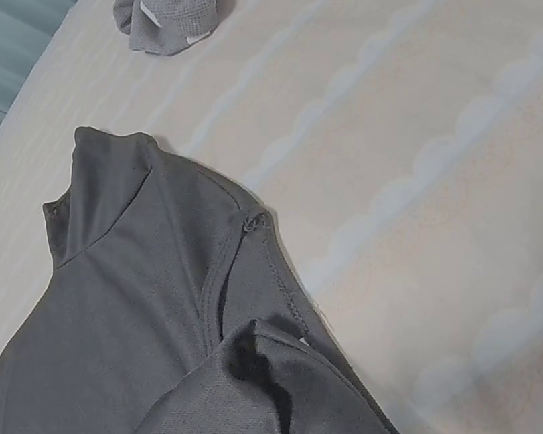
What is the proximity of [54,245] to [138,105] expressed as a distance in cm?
17.8

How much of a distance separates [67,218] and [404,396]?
1.164 ft

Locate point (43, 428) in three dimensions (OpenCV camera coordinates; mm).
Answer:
(-211, 203, 243)

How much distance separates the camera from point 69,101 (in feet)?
1.70

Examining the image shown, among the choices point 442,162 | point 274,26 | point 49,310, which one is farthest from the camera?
point 49,310

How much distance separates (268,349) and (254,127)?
14.8 cm

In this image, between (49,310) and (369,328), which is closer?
(369,328)

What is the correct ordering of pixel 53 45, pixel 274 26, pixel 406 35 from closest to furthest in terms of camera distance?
pixel 406 35
pixel 274 26
pixel 53 45

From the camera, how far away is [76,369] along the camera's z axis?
0.812ft

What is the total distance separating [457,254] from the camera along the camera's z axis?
148 mm

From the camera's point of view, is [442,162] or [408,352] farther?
[442,162]

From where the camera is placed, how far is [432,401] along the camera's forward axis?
0.13 meters

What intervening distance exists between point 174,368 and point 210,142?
0.541ft

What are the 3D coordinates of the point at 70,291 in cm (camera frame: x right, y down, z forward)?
(-19.3, 6.9, 29.2)

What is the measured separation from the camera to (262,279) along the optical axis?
0.19 meters

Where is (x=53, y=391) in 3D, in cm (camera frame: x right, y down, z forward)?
(-20.0, 16.3, 25.4)

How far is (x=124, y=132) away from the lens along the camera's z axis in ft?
1.14

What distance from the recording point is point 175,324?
0.673 feet

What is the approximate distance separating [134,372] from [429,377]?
18.1 cm

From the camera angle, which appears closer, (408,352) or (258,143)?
(408,352)

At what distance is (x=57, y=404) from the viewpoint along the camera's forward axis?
0.801ft

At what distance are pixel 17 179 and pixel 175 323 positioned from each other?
1.983ft

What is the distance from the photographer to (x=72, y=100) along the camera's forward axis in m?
0.51
